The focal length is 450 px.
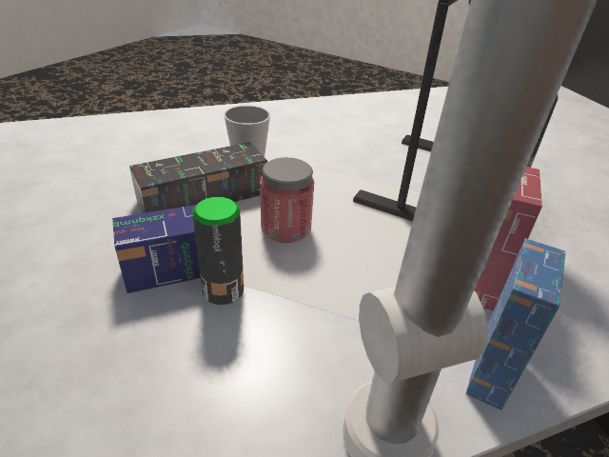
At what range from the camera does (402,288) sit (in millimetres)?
310

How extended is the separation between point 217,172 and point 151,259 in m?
0.199

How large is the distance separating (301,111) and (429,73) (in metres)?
0.503

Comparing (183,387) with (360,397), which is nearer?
(360,397)

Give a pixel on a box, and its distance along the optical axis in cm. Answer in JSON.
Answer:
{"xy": [156, 248], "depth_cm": 56.3}

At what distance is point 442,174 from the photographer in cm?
24.7

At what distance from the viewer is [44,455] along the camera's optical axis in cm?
42.5

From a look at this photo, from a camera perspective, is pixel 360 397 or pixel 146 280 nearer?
pixel 360 397

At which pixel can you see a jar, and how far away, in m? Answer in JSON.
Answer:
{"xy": [286, 199], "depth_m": 0.629}

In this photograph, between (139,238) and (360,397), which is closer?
(360,397)

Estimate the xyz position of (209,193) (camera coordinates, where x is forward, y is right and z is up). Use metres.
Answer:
(0.729, -0.151, 0.056)

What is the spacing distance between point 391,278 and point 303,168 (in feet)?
0.658

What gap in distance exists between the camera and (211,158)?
74.4 centimetres

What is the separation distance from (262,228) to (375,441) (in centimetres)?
36.4

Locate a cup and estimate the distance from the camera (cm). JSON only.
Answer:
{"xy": [247, 130], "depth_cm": 79.3}

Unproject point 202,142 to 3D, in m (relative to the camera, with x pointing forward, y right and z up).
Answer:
(0.930, -0.208, 0.176)

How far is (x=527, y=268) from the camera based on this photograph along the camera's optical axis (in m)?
0.415

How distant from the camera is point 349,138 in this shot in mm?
978

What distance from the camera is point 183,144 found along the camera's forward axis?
919 mm

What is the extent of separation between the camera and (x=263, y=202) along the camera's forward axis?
0.656 m
